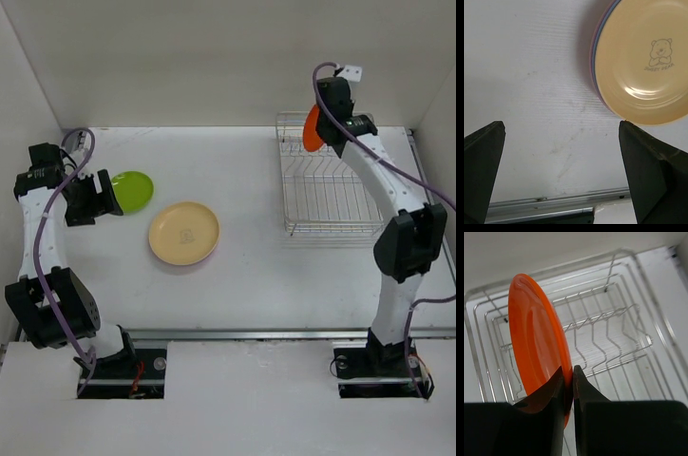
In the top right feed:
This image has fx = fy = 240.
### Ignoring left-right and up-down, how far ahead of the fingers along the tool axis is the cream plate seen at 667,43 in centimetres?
About 18.0 centimetres along the axis.

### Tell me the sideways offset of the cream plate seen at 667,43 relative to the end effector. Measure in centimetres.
Just about 14.0 centimetres to the right.

